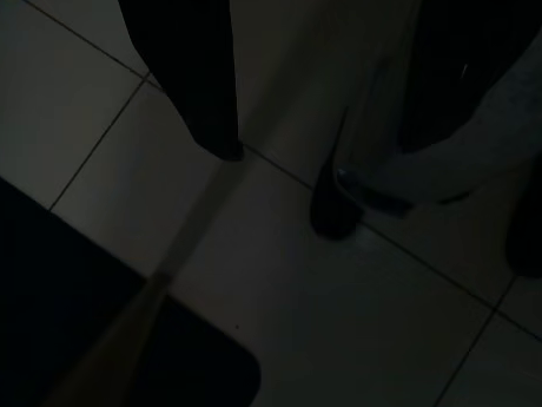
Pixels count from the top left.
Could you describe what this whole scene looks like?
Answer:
It is a very dim view looking down at a pale tiled floor with dark lines between the tiles. A dark, round-cornered shape fills the lower left, and a long, thin shape with a tan lower end stretches up across the floor. Dark shapes and a pale, see-through-looking item come in from the top and right.
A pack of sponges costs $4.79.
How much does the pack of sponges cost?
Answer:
$4.79
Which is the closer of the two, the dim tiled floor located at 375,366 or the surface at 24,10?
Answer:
dim tiled floor located at 375,366
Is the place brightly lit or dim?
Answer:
Very dim
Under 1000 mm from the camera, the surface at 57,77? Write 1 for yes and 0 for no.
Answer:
1
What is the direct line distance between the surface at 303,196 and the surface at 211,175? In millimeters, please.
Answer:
131
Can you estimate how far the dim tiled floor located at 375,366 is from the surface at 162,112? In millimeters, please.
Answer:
455
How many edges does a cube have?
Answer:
Twelve
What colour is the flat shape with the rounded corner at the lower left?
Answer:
Black or very dark
